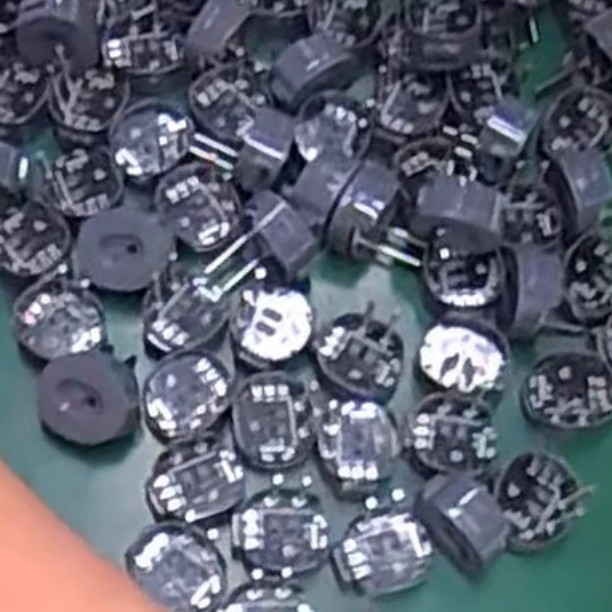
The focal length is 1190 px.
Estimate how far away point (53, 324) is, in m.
0.368
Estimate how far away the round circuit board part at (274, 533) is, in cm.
34.6
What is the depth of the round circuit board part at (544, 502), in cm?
35.3
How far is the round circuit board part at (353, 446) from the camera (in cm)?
35.7
